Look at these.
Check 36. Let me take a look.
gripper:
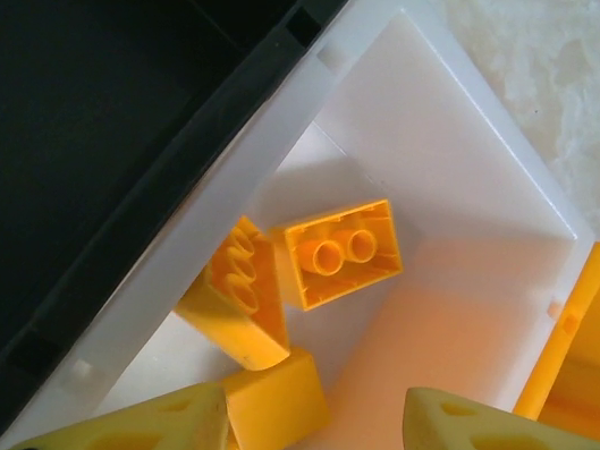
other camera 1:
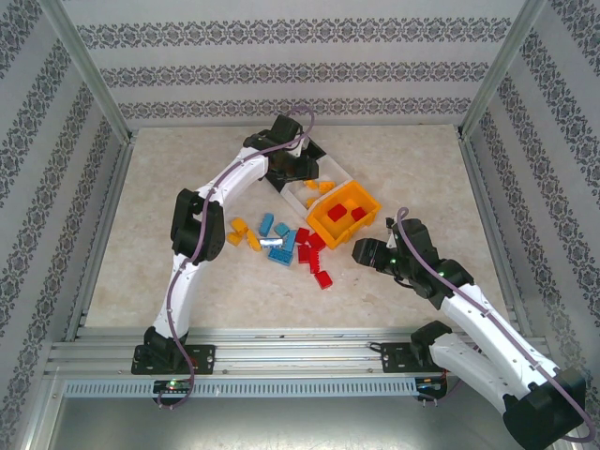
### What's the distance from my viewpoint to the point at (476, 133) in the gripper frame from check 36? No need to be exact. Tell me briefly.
Somewhere near 0.14 metres.

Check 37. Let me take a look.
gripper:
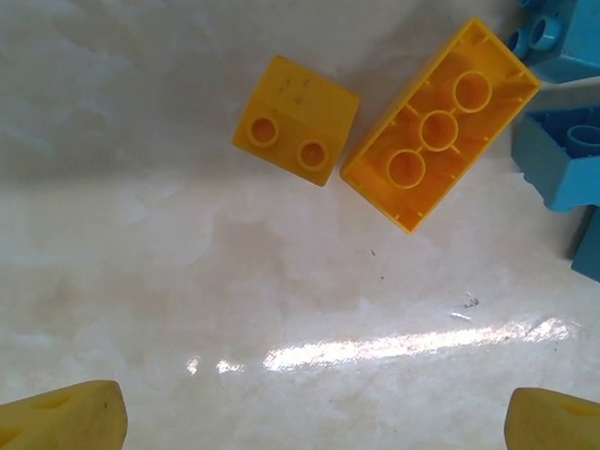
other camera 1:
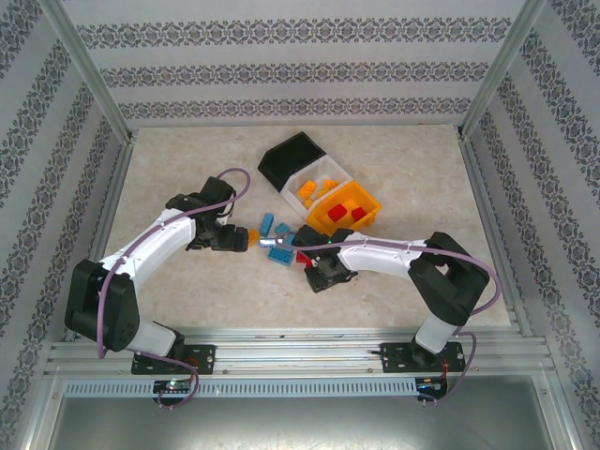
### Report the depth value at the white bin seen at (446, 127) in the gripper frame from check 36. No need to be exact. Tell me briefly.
0.15 metres, roughly.

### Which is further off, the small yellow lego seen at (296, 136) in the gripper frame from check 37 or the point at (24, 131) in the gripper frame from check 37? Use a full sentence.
The point at (24, 131) in the gripper frame from check 37 lies farther out.

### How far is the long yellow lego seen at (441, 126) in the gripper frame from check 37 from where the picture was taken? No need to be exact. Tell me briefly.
Looks like 0.15 metres.

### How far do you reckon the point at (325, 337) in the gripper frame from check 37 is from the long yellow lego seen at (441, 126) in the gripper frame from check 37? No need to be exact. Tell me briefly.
Somewhere around 0.09 metres.

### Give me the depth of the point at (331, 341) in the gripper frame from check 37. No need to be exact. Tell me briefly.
Roughly 0.18 metres from the viewpoint.

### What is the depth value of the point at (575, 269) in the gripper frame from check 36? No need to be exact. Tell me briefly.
It's 0.15 metres away.

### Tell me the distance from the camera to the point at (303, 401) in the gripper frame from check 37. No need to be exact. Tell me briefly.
Estimated at 0.18 metres.

